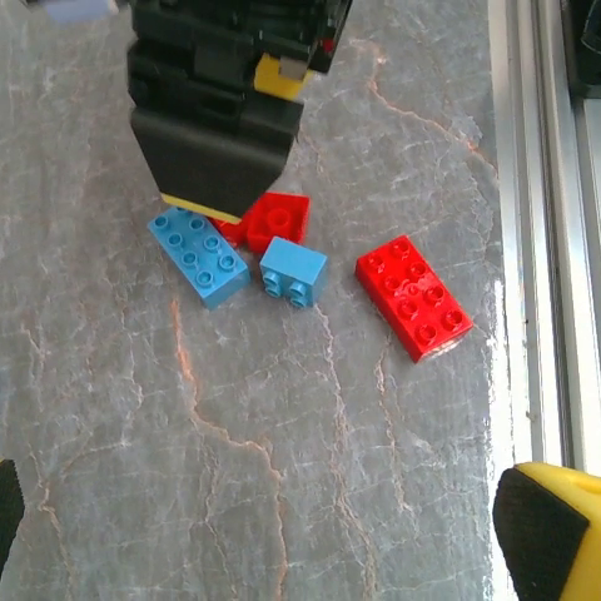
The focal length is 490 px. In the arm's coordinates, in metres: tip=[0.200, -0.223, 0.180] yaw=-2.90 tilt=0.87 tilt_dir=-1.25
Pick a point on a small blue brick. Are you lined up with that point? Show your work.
Small blue brick: at (198, 249)
Going straight down, the gripper lands at: (296, 504)
Error right in the picture ≈ -0.050 m
Error up in the picture ≈ 0.139 m
Picture right, in the arm's axes = (cos(yaw), sin(yaw)) = (cos(-2.90), sin(-2.90)) = (-0.971, -0.239)
Picture up, in the arm's axes = (-sin(yaw), cos(yaw)) = (0.239, -0.971)
Move = error right × picture right + error up × picture up = -0.050 × (-0.971, -0.239) + 0.139 × (0.239, -0.971) = (0.082, -0.123) m
Target = tip + move = (0.200, -0.223) + (0.082, -0.123) = (0.282, -0.346) m
Length of the move = √(0.082² + (-0.123)²) = 0.148 m
Lined up (within 0.02 m)? 0.148 ≥ 0.02, so no
